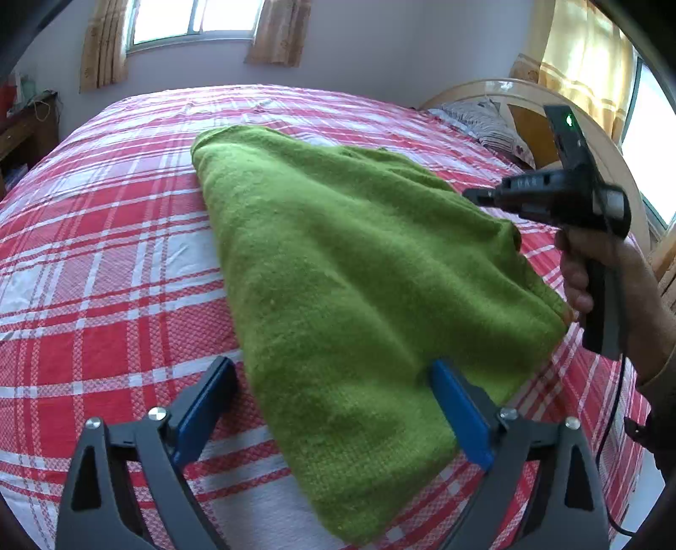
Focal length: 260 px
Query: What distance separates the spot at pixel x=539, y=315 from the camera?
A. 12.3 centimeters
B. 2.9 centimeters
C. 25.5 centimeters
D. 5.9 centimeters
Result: A.
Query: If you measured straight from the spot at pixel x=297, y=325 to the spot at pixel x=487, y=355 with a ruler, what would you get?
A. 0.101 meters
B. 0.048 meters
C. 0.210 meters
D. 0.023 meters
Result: A.
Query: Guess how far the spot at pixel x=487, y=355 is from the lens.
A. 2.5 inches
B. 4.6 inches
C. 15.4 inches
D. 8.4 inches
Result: B.
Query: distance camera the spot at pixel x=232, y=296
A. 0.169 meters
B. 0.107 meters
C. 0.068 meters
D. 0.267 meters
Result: B.
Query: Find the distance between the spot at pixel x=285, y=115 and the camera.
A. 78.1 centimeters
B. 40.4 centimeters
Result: B.
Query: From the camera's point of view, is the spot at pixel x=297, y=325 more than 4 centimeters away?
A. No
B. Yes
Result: B.
